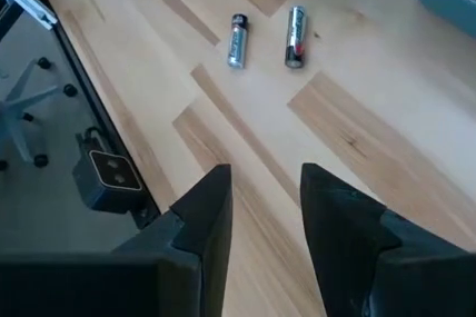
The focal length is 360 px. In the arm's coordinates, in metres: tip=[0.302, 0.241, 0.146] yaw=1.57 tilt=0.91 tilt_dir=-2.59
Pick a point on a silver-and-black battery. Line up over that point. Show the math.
Silver-and-black battery: pixel (240, 22)
Going straight down, the gripper lands at: (378, 224)
Gap right in the image ≈ -0.088 m
Gap up in the image ≈ 0.176 m
Image right, in the arm's axes = (cos(yaw), sin(yaw)) = (cos(1.57), sin(1.57)) = (0.001, 1.000)
Image up, in the arm's axes = (-sin(yaw), cos(yaw)) = (-1.000, 0.001)
Move = gap right · image right + gap up · image up = -0.088 · (0.001, 1.000) + 0.176 · (-1.000, 0.001) = (-0.176, -0.088) m
Target = tip + move = (0.302, 0.241) + (-0.176, -0.088) = (0.126, 0.153) m
Length of the move = √((-0.176)² + (-0.088)²) = 0.197 m
Lined up before moving (within 0.02 m)? 0.197 ≥ 0.02, so no
